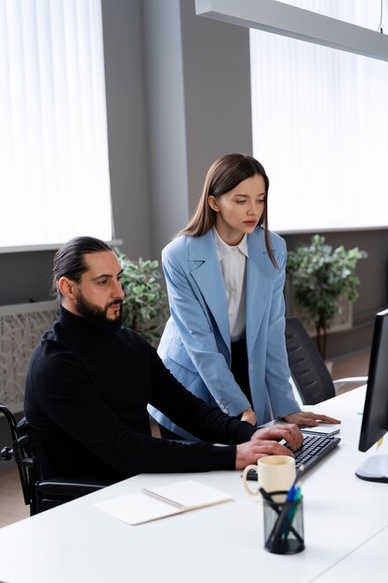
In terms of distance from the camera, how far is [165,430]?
2.62 m

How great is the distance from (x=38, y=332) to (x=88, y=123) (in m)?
1.40

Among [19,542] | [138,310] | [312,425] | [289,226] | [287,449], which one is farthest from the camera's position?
[289,226]

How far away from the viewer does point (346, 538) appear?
5.20 feet

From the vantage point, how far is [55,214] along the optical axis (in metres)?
4.90

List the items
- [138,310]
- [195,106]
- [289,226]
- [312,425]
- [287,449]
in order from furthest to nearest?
[289,226] → [195,106] → [138,310] → [312,425] → [287,449]

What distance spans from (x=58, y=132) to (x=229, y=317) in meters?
2.58

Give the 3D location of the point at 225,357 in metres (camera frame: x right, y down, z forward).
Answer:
(0.11, 0.22, 2.71)

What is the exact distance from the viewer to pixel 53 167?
4.88 m

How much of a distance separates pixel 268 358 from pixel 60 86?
2819 mm

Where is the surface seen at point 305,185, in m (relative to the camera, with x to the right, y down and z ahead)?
(1.02, -0.97, 7.29)

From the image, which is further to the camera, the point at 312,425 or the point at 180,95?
the point at 180,95

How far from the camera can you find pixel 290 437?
215 centimetres

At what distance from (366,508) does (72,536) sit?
643 millimetres

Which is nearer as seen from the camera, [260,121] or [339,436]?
[339,436]

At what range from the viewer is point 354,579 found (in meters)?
1.40

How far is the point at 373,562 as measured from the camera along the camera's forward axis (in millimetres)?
1470

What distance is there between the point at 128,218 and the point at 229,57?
147 centimetres

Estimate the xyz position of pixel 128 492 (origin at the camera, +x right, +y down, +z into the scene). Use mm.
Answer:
(-157, 483, 1914)

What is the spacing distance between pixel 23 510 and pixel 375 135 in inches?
231

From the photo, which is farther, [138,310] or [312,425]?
[138,310]

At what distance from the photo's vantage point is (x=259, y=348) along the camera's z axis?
8.89ft

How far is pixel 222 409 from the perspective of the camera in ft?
8.43
